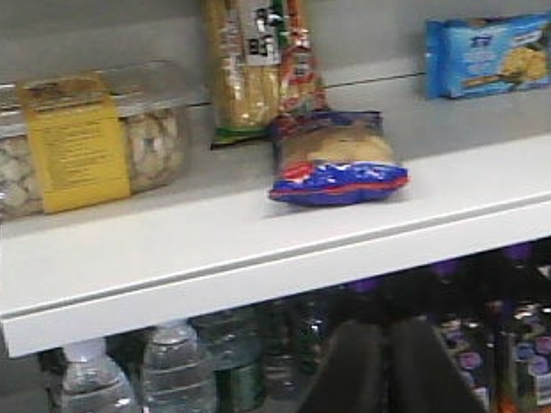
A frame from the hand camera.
Someone sees this photo directly on a screen. Which half, left or right, should they look at to find the yellow label near [75, 130]? left
Is it false that the yellow label near [75, 130] sits right of the photo's centre? yes
